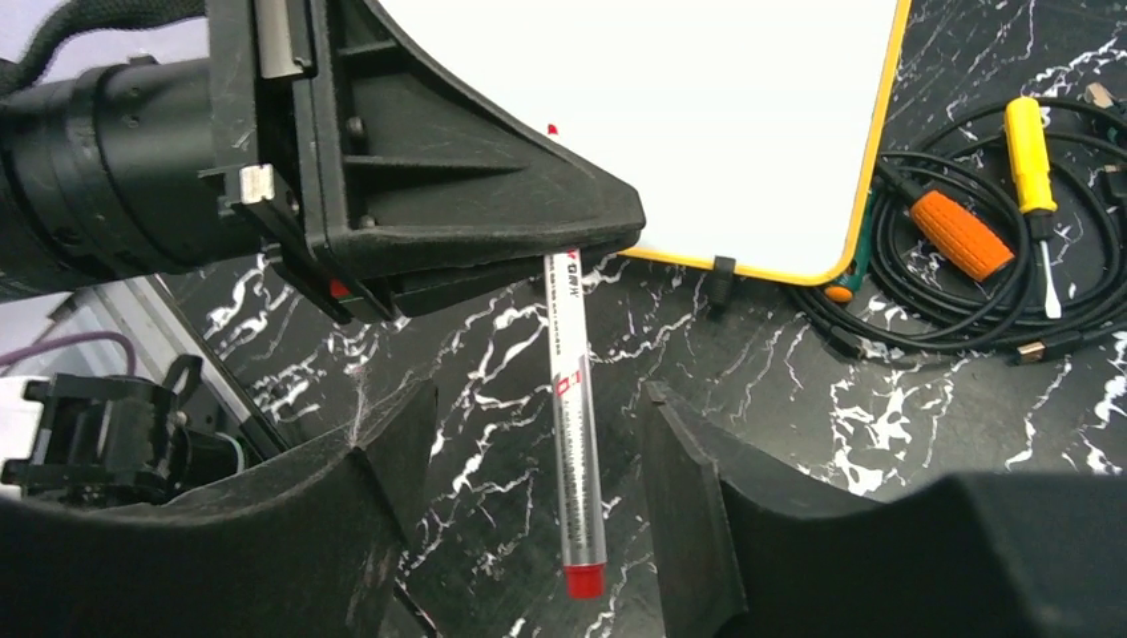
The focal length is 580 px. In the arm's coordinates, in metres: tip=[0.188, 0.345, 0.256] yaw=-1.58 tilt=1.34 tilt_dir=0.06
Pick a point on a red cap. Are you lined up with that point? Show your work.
Red cap: pixel (585, 574)
Spot straight below the gripper: (661, 515)
Error right in the picture ≈ 0.007 m (measured parallel to the ground, though from here the point appears left of the landing spot)
Error up in the picture ≈ -0.043 m
Picture right, in the arm's axes = (cos(yaw), sin(yaw)) = (cos(-1.58), sin(-1.58)) = (-0.009, -1.000)
Picture up, in the arm's axes = (-sin(yaw), cos(yaw)) = (1.000, -0.009)
Move = error right * picture right + error up * picture up = 0.007 * (-0.009, -1.000) + (-0.043) * (1.000, -0.009) = (-0.043, -0.007) m
Target = tip + move = (0.188, 0.345) + (-0.043, -0.007) = (0.145, 0.338) m
Distance to move = sqrt((-0.043)^2 + (-0.007)^2) = 0.044 m
Lined up (within 0.02 m)? 0.044 >= 0.02, so no
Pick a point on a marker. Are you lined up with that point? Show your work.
Marker: pixel (577, 451)
Spot straight below the gripper: (661, 515)
Error right in the picture ≈ 0.009 m (measured parallel to the ground, though from here the point appears left of the landing spot)
Error up in the picture ≈ -0.014 m (measured parallel to the ground, though from here the point appears above the landing spot)
Picture right, in the arm's axes = (cos(yaw), sin(yaw)) = (cos(-1.58), sin(-1.58)) = (-0.009, -1.000)
Picture up, in the arm's axes = (-sin(yaw), cos(yaw)) = (1.000, -0.009)
Move = error right * picture right + error up * picture up = 0.009 * (-0.009, -1.000) + (-0.014) * (1.000, -0.009) = (-0.014, -0.009) m
Target = tip + move = (0.188, 0.345) + (-0.014, -0.009) = (0.174, 0.336) m
Distance to move = sqrt((-0.014)^2 + (-0.009)^2) = 0.017 m
Lined up (within 0.02 m)? 0.017 < 0.02, so yes
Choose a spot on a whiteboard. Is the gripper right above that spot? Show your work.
Whiteboard: pixel (714, 96)
Spot straight below the gripper: (661, 515)
Error right in the picture ≈ 0.066 m
Error up in the picture ≈ 0.214 m
Picture right, in the arm's axes = (cos(yaw), sin(yaw)) = (cos(-1.58), sin(-1.58)) = (-0.009, -1.000)
Picture up, in the arm's axes = (-sin(yaw), cos(yaw)) = (1.000, -0.009)
Move = error right * picture right + error up * picture up = 0.066 * (-0.009, -1.000) + 0.214 * (1.000, -0.009) = (0.213, -0.068) m
Target = tip + move = (0.188, 0.345) + (0.213, -0.068) = (0.401, 0.277) m
Distance to move = sqrt(0.213^2 + (-0.068)^2) = 0.224 m
Lined up (within 0.02 m)? 0.224 >= 0.02, so no
